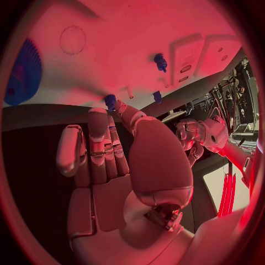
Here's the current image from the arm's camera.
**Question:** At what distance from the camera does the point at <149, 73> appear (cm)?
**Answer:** The depth is 11.0 centimetres.

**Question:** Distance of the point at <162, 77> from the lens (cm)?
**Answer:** Roughly 12.9 centimetres from the viewpoint.

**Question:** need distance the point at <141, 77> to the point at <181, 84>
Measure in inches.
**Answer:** Around 5.3 inches.

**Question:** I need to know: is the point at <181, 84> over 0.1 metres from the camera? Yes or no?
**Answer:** yes

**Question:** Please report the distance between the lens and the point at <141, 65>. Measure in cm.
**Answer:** I'd estimate 9.0 centimetres.

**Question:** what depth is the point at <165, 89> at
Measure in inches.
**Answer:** Somewhere near 7.3 inches.

